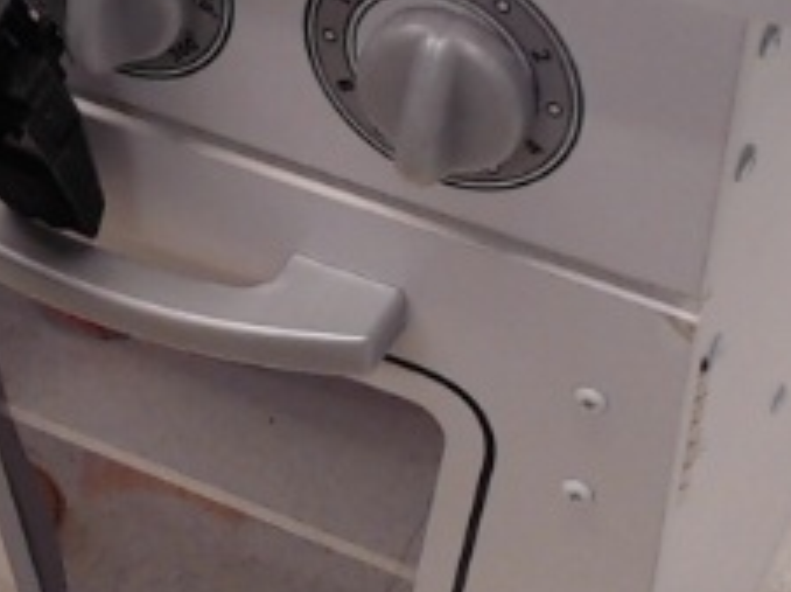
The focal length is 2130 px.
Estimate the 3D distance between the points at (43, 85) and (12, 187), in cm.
4.4
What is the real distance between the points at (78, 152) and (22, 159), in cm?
1.2
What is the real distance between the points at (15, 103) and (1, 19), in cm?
1.9
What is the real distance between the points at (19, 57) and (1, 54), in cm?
0.4
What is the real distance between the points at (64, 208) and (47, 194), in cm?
0.5
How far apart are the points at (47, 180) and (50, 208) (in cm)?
1.7
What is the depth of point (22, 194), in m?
0.48
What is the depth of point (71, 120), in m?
0.46
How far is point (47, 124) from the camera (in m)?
0.45
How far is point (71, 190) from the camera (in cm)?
46.7
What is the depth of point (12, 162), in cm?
46.7
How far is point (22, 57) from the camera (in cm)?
44.7
